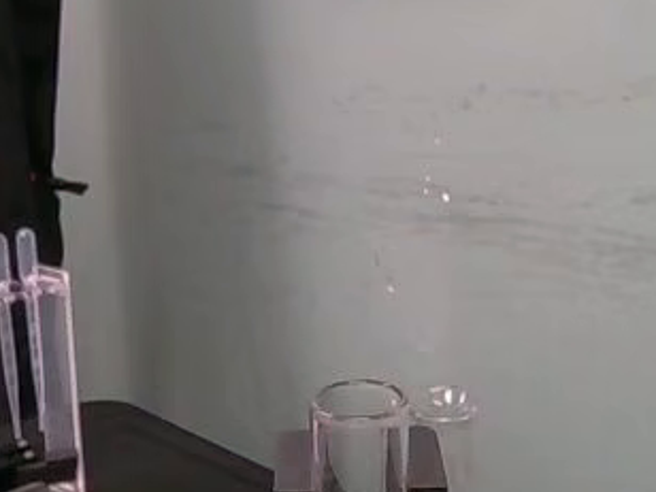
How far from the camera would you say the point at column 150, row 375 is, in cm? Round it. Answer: 140 cm
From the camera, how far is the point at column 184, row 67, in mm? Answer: 1186 mm
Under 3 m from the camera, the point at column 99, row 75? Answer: Yes
